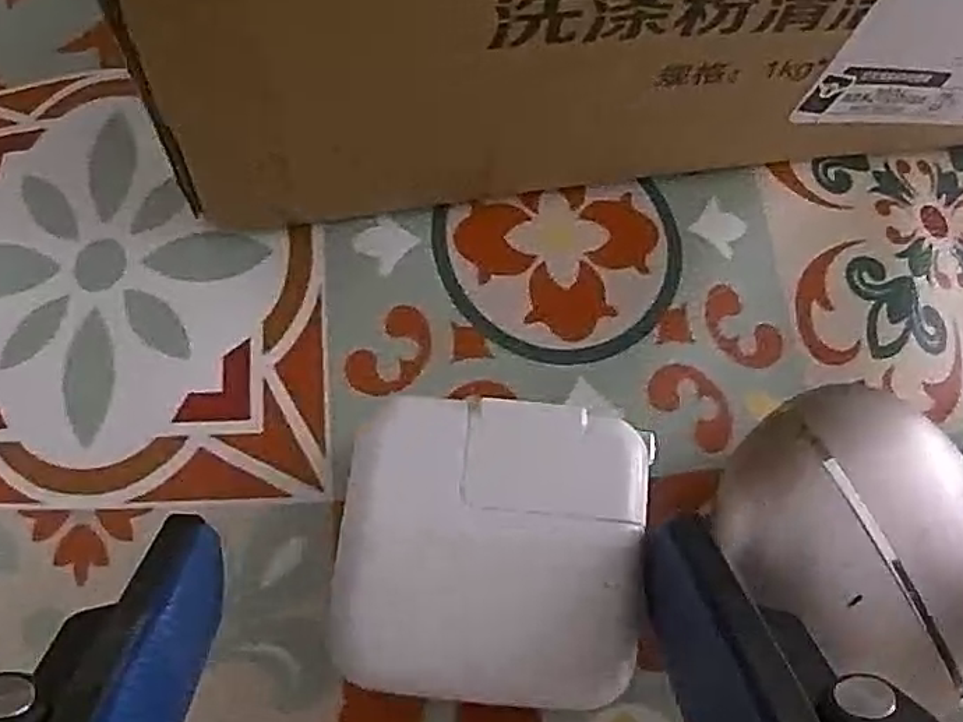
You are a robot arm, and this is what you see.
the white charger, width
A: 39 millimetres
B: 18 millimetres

A

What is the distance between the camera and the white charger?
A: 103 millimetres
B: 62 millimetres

A

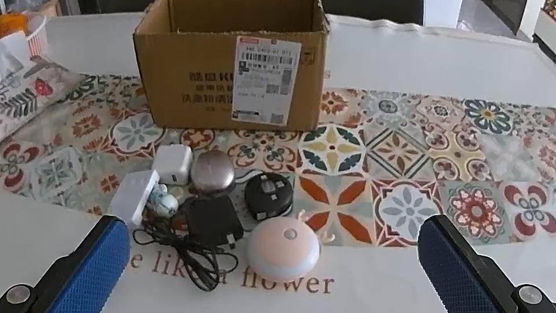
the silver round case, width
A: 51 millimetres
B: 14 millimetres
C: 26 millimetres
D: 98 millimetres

A

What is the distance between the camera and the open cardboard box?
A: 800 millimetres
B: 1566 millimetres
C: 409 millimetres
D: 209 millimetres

C

